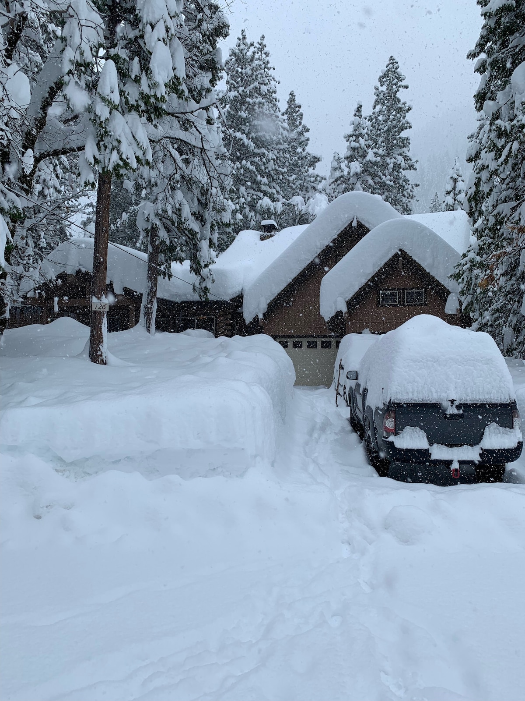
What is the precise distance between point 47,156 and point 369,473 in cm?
751

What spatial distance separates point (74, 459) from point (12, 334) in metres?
9.18

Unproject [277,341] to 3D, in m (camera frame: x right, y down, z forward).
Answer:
(0.59, -0.34, 16.59)

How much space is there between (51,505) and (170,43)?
7.15 meters

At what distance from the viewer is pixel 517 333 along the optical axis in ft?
34.9

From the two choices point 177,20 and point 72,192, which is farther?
point 72,192

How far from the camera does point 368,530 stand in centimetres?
385

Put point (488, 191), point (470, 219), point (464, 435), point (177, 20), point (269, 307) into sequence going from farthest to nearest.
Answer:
point (269, 307), point (470, 219), point (488, 191), point (177, 20), point (464, 435)

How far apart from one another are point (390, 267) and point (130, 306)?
10.9 metres

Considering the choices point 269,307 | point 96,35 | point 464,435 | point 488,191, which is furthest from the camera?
point 269,307

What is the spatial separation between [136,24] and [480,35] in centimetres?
813

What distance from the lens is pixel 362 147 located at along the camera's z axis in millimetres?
32312

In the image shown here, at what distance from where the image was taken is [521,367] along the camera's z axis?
32.2 ft

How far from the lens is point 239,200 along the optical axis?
28.9 m

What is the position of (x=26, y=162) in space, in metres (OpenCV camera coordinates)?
(-3.37, -2.68, 5.95)

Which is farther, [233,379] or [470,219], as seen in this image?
[470,219]

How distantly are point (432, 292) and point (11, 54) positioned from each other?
44.8 ft

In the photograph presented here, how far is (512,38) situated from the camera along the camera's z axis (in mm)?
9680

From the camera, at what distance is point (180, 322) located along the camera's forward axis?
18.5 m

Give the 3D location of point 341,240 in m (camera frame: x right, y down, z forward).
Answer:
(3.18, -4.41, 16.72)

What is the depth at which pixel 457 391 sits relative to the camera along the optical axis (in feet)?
15.9

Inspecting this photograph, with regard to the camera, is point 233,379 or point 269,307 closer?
point 233,379

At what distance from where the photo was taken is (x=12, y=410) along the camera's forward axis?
14.3ft
